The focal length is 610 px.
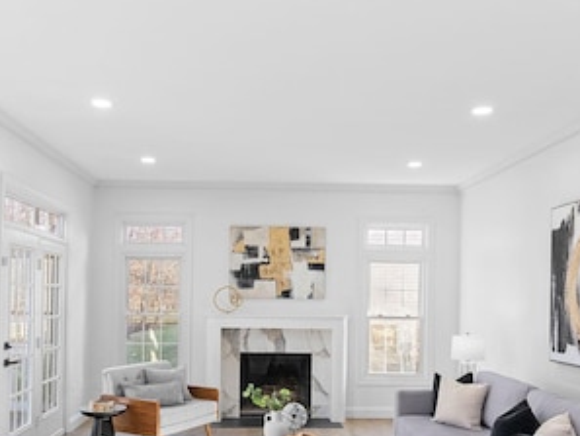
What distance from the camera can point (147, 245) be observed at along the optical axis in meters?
6.98

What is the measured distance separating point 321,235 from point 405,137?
7.19ft

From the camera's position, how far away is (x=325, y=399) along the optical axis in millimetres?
6777

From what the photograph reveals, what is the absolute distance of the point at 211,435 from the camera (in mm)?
5835

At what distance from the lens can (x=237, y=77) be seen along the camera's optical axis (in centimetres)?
380

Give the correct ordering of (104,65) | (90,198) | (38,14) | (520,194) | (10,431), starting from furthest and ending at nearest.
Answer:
(90,198), (520,194), (10,431), (104,65), (38,14)

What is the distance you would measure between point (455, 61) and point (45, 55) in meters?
2.27

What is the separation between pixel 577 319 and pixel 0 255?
4227 mm

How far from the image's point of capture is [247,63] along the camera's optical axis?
11.8ft

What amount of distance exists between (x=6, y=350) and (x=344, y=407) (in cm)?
363

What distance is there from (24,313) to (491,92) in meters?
4.01

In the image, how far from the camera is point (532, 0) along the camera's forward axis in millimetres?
2860

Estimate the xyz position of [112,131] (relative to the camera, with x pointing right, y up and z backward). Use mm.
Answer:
(-1433, 669, -5028)

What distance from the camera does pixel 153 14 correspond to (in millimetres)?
3019

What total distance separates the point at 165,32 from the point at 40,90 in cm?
135

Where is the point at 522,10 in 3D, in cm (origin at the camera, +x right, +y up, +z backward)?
(106, 93, -295)

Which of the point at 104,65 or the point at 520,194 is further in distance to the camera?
the point at 520,194

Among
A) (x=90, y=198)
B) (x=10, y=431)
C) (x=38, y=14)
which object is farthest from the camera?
(x=90, y=198)

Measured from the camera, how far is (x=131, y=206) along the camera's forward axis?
7.02 meters

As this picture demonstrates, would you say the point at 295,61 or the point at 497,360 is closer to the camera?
the point at 295,61

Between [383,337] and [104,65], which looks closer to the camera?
[104,65]

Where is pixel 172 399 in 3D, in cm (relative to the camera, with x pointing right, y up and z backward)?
(-110, -171, -556)

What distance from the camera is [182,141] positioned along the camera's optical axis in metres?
5.30
